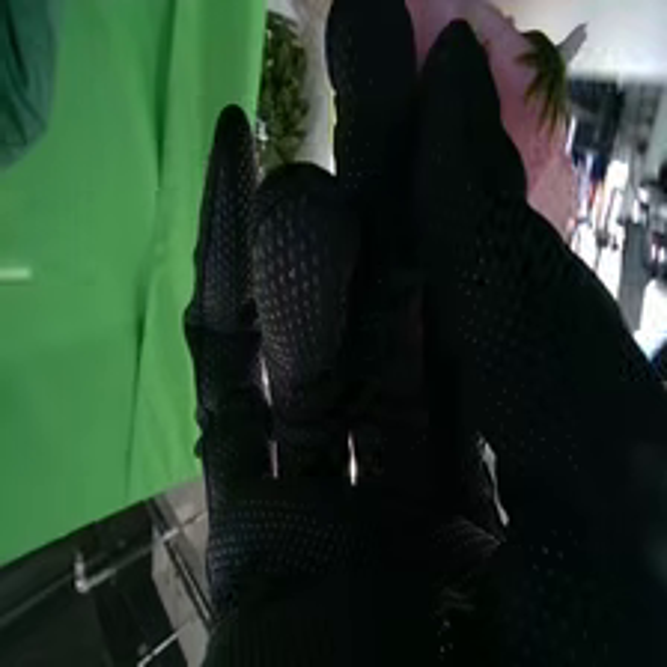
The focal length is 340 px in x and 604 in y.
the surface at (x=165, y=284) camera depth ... 0.973 m
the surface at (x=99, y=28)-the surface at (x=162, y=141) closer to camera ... the surface at (x=99, y=28)
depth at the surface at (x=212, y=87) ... 0.881 m
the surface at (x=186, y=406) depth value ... 1.081 m
